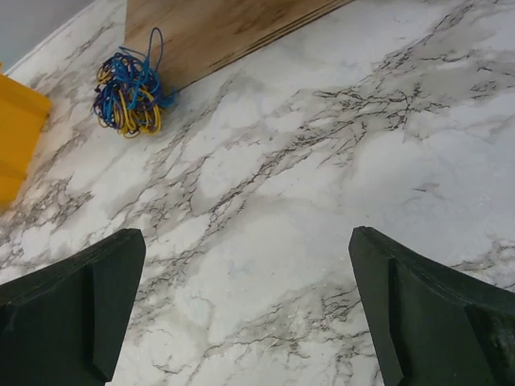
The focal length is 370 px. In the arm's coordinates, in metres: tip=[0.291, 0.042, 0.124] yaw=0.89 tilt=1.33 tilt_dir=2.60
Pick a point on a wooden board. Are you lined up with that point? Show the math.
Wooden board: at (213, 21)
Where the gripper would land if it went straight down: (339, 279)
Error right in the image ≈ -0.094 m
Error up in the image ≈ 0.257 m
Image right, in the arm's axes = (cos(yaw), sin(yaw)) = (cos(0.89), sin(0.89)) = (0.629, 0.777)
Image up, in the arm's axes = (-sin(yaw), cos(yaw)) = (-0.777, 0.629)
Move = error right · image right + error up · image up = -0.094 · (0.629, 0.777) + 0.257 · (-0.777, 0.629) = (-0.259, 0.089) m
Goal = tip + move = (0.291, 0.042) + (-0.259, 0.089) = (0.032, 0.131) m
Length of the move = √((-0.259)² + 0.089²) = 0.274 m
Lined up (within 0.02 m)? 0.274 ≥ 0.02, so no
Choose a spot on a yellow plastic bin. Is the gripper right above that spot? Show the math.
Yellow plastic bin: at (0, 114)
Where the gripper would land if it went straight down: (339, 279)
Error right in the image ≈ -0.384 m
Error up in the image ≈ 0.227 m
Image right, in the arm's axes = (cos(yaw), sin(yaw)) = (cos(0.89), sin(0.89)) = (0.629, 0.777)
Image up, in the arm's axes = (-sin(yaw), cos(yaw)) = (-0.777, 0.629)
Move = error right · image right + error up · image up = -0.384 · (0.629, 0.777) + 0.227 · (-0.777, 0.629) = (-0.418, -0.156) m
Goal = tip + move = (0.291, 0.042) + (-0.418, -0.156) = (-0.127, -0.114) m
Length of the move = √((-0.418)² + (-0.156)²) = 0.446 m
Lined up (within 0.02 m)? 0.446 ≥ 0.02, so no
